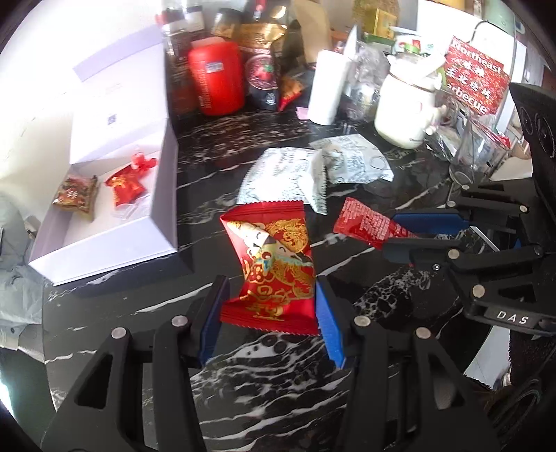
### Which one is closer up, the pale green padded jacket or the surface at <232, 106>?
Not in the image

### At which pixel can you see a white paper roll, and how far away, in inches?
<327, 87>, 11 inches

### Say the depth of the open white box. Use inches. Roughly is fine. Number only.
9

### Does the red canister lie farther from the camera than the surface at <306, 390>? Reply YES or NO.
YES

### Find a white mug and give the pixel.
<407, 104>

